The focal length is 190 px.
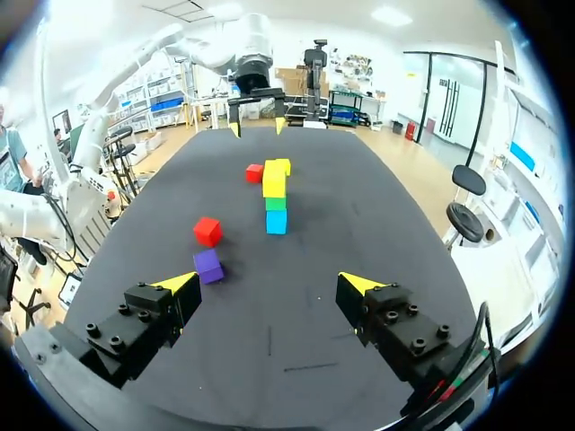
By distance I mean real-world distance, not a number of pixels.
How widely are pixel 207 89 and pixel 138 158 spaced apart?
2094 millimetres

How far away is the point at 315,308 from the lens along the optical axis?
0.201 m

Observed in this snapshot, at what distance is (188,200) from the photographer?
36.0cm

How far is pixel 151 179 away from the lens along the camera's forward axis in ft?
1.426

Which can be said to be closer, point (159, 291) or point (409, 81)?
point (159, 291)

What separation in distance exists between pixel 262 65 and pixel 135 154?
2.863 meters

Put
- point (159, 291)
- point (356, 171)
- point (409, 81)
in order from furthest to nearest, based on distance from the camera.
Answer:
point (409, 81) → point (356, 171) → point (159, 291)

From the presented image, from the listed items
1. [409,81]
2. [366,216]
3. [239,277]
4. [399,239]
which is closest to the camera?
[239,277]

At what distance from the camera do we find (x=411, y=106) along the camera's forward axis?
3.267 metres

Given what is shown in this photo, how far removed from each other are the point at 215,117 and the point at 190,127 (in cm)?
137.1

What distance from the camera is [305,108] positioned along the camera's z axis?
3.272 metres

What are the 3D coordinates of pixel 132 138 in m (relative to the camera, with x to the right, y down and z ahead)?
(-2.646, -1.301, 2.601)

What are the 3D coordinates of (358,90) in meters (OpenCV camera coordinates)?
(1.967, -2.805, 3.529)

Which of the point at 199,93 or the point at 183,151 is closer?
the point at 183,151

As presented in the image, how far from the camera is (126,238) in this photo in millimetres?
274

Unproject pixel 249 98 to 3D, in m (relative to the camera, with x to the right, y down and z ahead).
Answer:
(-0.061, -0.259, 0.389)

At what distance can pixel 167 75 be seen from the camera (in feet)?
9.901

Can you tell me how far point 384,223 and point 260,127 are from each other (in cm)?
61.8

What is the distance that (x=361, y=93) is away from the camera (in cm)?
349.1

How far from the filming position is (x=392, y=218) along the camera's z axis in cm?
32.0

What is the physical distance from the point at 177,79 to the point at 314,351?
189.34 inches

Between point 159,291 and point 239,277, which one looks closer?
point 159,291

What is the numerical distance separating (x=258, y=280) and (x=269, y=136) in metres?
0.547
